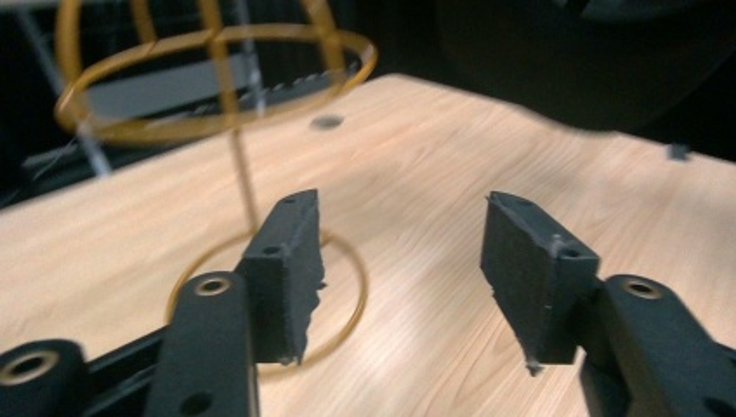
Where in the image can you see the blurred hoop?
[217, 82]

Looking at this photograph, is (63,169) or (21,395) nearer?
(21,395)

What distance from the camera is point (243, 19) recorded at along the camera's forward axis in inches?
65.85

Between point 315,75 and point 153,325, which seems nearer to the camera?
point 153,325

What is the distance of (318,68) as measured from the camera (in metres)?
2.617

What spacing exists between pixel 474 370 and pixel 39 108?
2.124 meters

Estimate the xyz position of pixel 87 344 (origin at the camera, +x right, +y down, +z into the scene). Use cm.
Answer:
(-20.7, 10.0, 27.6)

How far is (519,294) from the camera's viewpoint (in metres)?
0.085

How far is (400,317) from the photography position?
288 mm

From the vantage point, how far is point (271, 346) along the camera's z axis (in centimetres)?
7.8

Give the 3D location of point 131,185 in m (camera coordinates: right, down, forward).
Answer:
(-0.289, -0.029, 0.456)

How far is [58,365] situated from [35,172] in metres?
2.091

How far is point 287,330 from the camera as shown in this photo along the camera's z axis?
3.02 inches

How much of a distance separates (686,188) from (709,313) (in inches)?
7.73

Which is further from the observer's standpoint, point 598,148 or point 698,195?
point 598,148

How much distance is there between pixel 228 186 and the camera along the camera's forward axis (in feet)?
1.463

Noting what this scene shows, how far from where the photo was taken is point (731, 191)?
0.411m

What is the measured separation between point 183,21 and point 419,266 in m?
1.842
